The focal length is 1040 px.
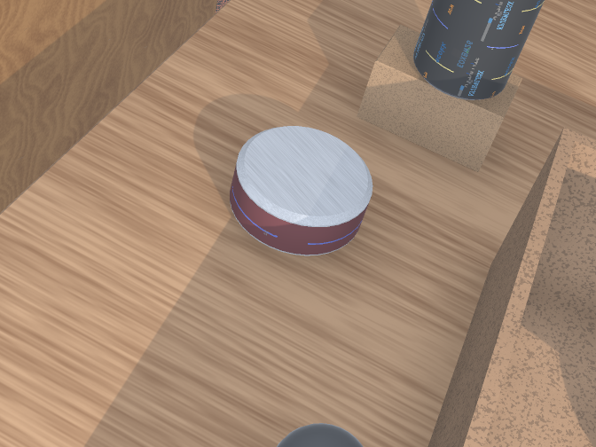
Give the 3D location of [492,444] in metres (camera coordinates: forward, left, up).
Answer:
(0.564, -0.106, -0.120)

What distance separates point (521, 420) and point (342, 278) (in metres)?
0.133

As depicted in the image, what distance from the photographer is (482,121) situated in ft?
2.262

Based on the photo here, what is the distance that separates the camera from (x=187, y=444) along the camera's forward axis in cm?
52.9

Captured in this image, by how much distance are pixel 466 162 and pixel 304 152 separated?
13.5 centimetres

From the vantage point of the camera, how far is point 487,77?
2.193 feet

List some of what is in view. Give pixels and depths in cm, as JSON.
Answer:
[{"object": "box", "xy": [430, 108], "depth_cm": 70.0}, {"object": "can", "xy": [300, 190], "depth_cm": 61.9}]

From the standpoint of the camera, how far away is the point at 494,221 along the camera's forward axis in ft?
2.259

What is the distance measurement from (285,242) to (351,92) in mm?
173

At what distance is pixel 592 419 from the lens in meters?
0.590

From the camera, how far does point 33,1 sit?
77.0 centimetres

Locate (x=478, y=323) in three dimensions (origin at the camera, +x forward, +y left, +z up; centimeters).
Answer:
(57.5, -10.0, -5.5)

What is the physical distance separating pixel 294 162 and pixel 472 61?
133 mm

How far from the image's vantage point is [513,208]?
0.701 meters

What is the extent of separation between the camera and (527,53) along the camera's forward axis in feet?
2.719
